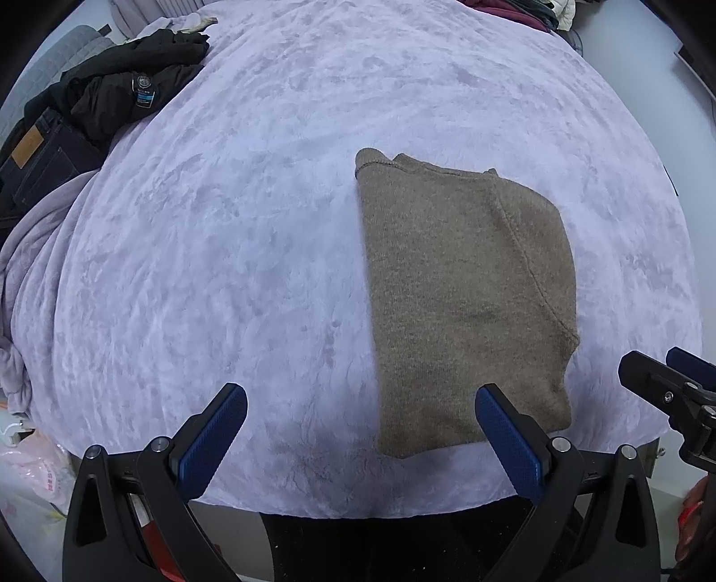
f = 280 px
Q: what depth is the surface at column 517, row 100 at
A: 12.1 in or so.
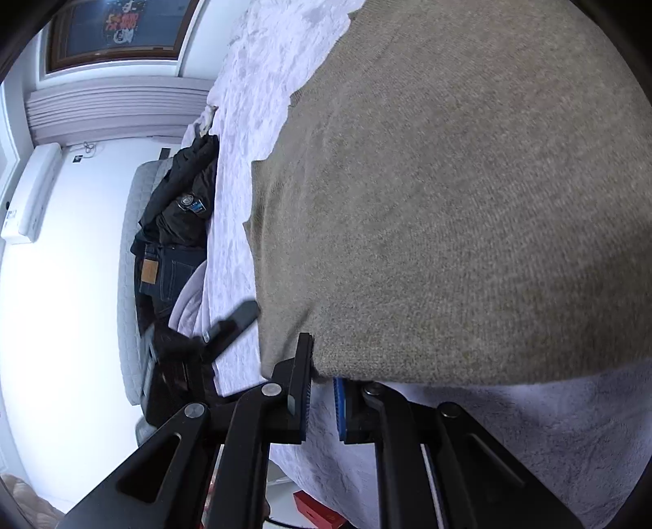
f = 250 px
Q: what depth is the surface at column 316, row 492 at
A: 8.7 in or so.
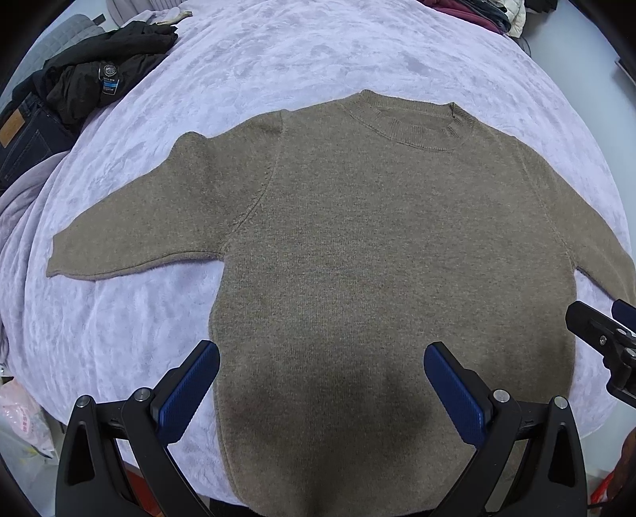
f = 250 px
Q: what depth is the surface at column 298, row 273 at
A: 8.2 in or so.
